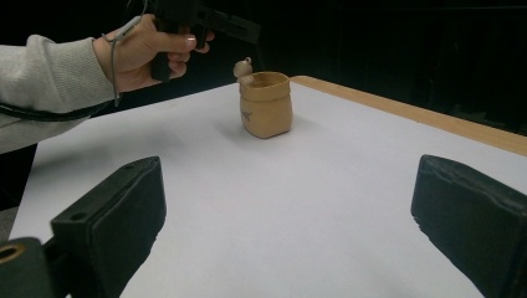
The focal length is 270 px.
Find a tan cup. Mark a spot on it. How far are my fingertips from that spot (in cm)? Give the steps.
Where the fingertips would meet: pixel (284, 164), depth ≈ 11.2 cm
Tan cup: pixel (266, 107), depth ≈ 36.7 cm
Forward = object depth − fingertip depth = 36.7 − 11.2 = 25.5 cm
Right of the fingertips ≈ -0.4 cm
Down from the fingertips ≈ -6.3 cm
Straight-line distance = √(forward² + right² + down²) = √(25.5² + (-0.4)² + (-6.3)²) = 26.3 cm
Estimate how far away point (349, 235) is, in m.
0.228
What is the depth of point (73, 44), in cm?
31.5
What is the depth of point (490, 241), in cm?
6.3
